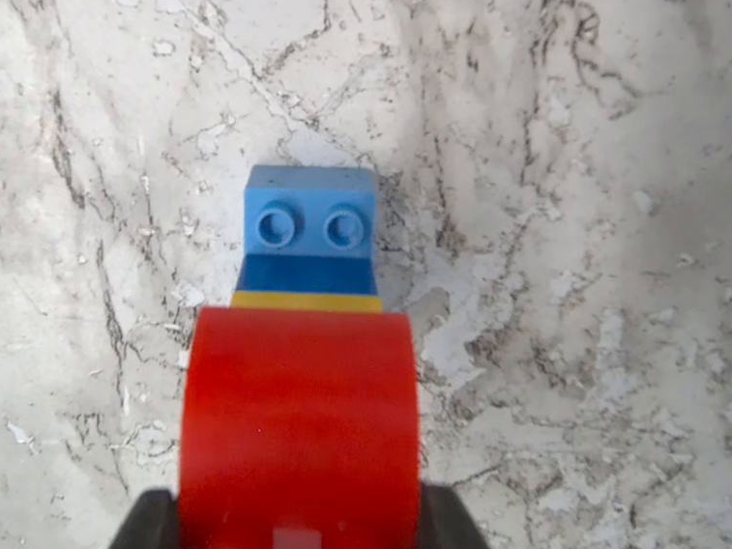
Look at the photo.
direct distance pixel (x=553, y=57)–the red brick at (x=296, y=409) (mm):
120
the red brick at (x=296, y=409) camera distance (mm):
86
depth reading for pixel (x=252, y=294) (mm):
142
measured distance pixel (x=403, y=137) to pixel (x=658, y=111) (mm):
65
depth of pixel (x=316, y=426) (mm):
86
distance from camera to pixel (x=253, y=265) (mm):
153
pixel (x=553, y=57) observed depth (mm):
167
pixel (x=146, y=307) distance to camera (mm):
181
